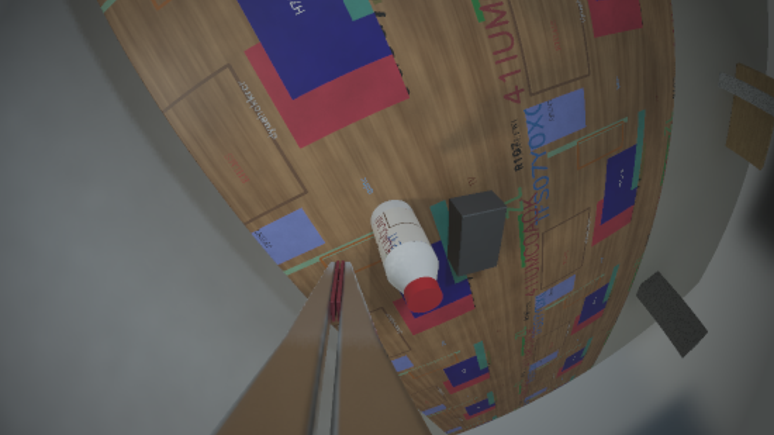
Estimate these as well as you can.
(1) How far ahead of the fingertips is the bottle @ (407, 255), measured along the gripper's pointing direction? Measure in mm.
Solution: 86 millimetres
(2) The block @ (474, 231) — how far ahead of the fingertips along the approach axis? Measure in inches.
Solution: 5.9 inches
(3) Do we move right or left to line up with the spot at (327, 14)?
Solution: Left
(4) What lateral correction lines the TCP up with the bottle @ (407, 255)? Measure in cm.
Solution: Right: 5.0 centimetres
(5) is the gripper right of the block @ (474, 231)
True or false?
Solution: False
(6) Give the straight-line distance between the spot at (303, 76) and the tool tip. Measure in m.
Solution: 0.171 metres
